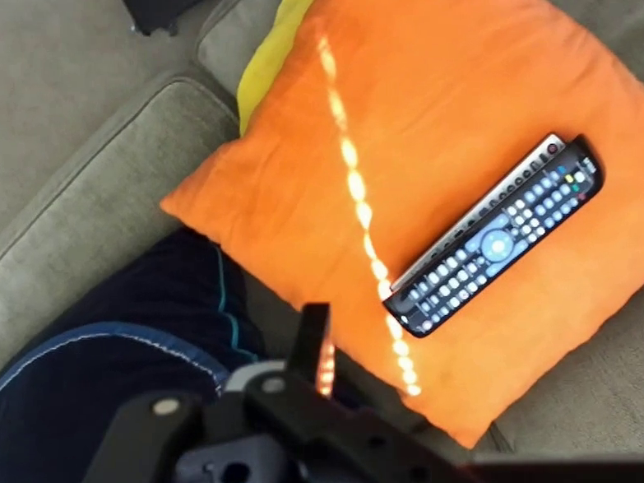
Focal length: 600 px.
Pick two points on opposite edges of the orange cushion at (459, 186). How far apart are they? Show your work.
Real span: about 37.4 cm
Endpoints: (292, 52), (615, 312)
Apparent span = sqrt((615 - 292)^2 + (312 - 52)^2) = 415 px
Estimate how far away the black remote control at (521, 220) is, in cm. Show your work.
Real span: about 20.8 cm
Endpoints: (398, 320), (597, 159)
Apparent span = sqrt((597 - 398)^2 + (320 - 159)^2) = 256 px
Depth = focal length * real span / apparent span = 600 * 20.8 / 256 = 48.8 cm
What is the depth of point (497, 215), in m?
0.494
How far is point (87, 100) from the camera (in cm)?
115.3
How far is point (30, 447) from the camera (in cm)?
57.8
